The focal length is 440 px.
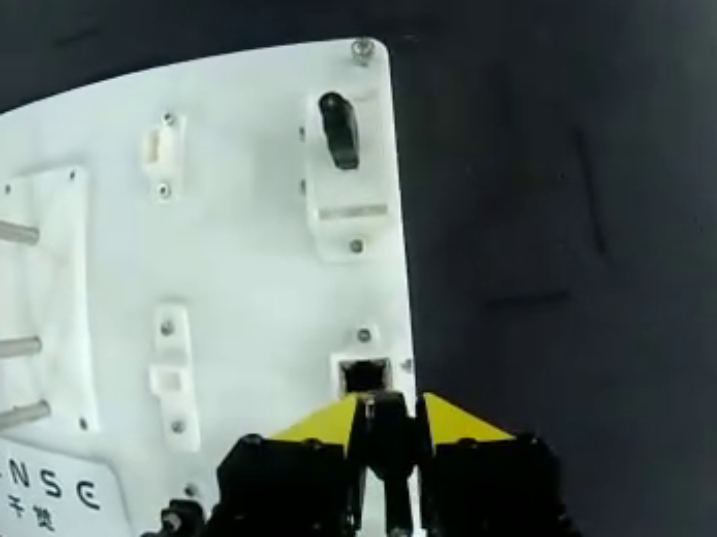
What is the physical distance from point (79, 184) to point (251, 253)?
0.296 ft

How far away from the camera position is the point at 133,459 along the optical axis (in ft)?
0.531

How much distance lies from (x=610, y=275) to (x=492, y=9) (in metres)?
0.135

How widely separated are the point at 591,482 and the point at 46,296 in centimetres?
25.7

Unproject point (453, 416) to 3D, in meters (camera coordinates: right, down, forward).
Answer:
(0.022, 0.036, 0.099)

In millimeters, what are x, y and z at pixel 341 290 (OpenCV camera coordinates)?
(-6, 8, 160)

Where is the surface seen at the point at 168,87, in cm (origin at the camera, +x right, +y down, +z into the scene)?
(-8.7, -7.8, 17.1)

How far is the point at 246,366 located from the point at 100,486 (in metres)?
0.103

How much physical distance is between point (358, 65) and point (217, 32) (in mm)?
76

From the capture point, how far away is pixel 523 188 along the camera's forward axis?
16.8 cm

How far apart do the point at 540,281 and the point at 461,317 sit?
0.035 m

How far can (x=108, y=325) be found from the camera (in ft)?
0.543

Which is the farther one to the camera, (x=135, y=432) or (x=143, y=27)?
(x=143, y=27)

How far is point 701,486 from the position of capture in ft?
0.502

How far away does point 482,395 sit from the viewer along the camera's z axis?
164mm

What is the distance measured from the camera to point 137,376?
0.537 feet

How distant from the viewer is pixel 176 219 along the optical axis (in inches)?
6.54

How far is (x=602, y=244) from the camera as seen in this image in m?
0.164

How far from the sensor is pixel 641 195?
0.539ft
